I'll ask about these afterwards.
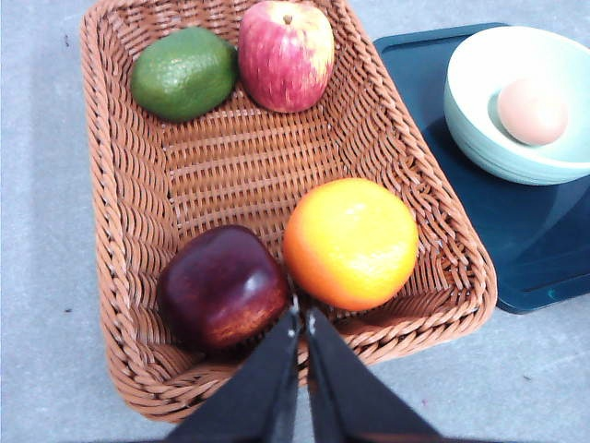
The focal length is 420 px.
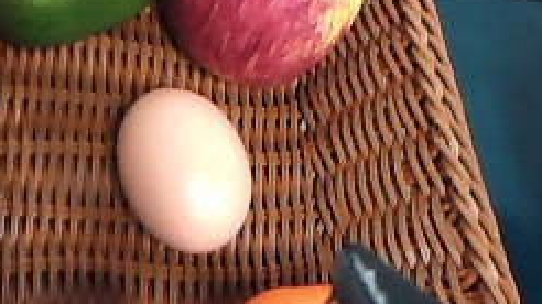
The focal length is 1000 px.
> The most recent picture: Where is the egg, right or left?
Left
